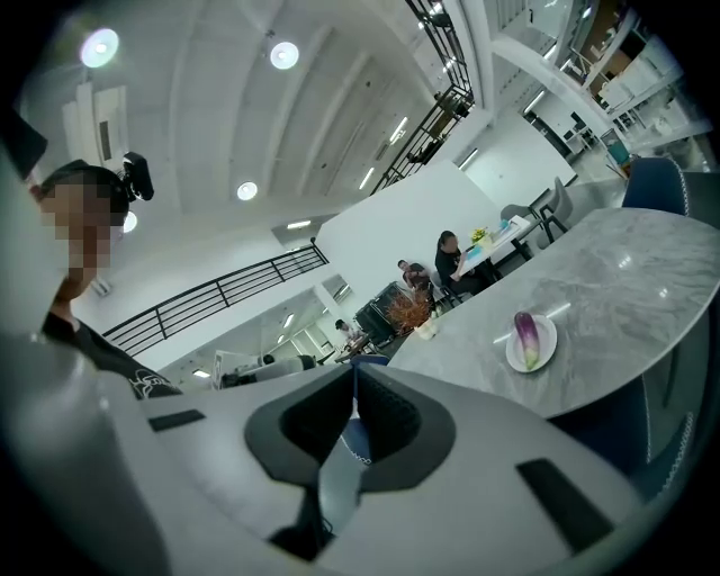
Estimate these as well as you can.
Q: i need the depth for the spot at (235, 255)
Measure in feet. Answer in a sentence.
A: It's roughly 13.5 feet from the lens.
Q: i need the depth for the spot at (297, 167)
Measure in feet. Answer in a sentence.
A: It's roughly 17.5 feet from the lens.
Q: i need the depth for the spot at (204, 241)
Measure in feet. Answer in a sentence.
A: It's roughly 12.3 feet from the lens.
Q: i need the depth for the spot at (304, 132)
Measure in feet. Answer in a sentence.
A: It's roughly 14.0 feet from the lens.
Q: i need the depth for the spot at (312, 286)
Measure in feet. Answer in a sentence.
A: It's roughly 15.1 feet from the lens.
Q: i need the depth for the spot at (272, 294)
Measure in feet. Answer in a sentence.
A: It's roughly 13.0 feet from the lens.
